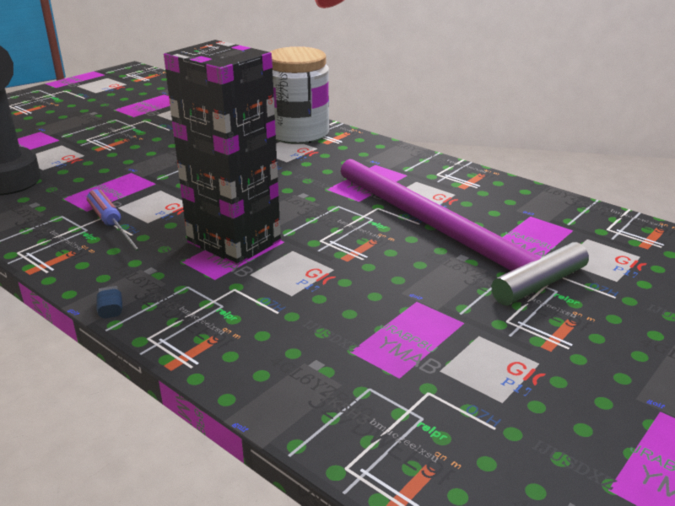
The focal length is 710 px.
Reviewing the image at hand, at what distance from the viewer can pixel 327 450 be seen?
50.0 cm

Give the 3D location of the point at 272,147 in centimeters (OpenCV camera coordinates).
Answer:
(-6.4, -10.5, 69.7)

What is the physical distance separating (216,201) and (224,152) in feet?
0.194

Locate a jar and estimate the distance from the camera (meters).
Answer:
(300, 94), 0.948 meters

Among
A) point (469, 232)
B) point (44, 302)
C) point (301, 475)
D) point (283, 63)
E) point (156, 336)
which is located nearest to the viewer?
point (301, 475)

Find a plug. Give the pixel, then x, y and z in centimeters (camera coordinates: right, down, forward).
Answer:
[109, 302], at (-20.4, 4.4, 63.2)

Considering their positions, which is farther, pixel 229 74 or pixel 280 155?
pixel 280 155

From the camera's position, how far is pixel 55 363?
2.018 meters

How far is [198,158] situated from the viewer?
681 millimetres

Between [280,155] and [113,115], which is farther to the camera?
[113,115]

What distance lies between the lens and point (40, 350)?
2.071m

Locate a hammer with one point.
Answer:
[476,238]

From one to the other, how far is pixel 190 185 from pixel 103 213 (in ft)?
0.427

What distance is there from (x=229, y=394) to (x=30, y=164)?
47.7cm

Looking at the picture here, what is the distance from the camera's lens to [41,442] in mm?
1759

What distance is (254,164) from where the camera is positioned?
2.243 ft

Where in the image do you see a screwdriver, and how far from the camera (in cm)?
(106, 211), 77.4 cm

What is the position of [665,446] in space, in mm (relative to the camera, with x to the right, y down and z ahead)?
(233, 138, 502)

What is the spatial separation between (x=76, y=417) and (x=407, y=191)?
1.373m

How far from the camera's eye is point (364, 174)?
84.9cm

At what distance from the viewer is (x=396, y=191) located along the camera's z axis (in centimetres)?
80.8
